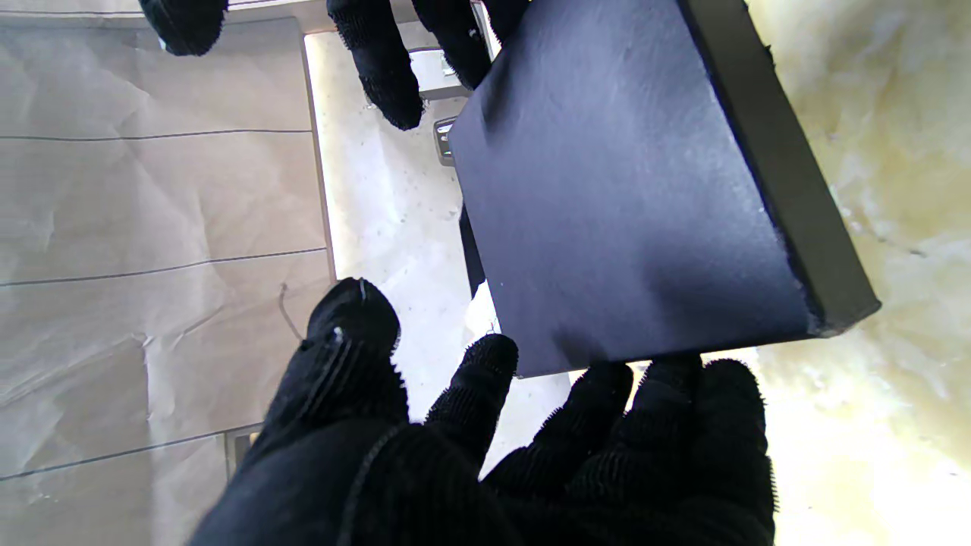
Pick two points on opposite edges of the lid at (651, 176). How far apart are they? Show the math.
True size ≈ 14.3 cm
Endpoints: (471, 223), (805, 136)
Size in pixels = √((805 - 471)² + (223 - 136)²) = 345 px
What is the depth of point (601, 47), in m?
0.13
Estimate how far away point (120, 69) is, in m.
0.67
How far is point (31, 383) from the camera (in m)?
0.48
